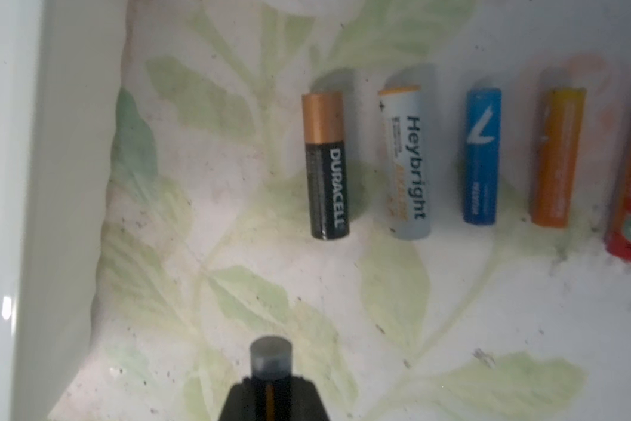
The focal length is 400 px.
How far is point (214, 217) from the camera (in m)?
0.157
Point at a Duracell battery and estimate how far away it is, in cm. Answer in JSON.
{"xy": [323, 106], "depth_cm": 13.3}
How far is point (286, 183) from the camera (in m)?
0.151
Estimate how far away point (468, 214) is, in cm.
13.8
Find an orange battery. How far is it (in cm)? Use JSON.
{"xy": [565, 99], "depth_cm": 12.8}
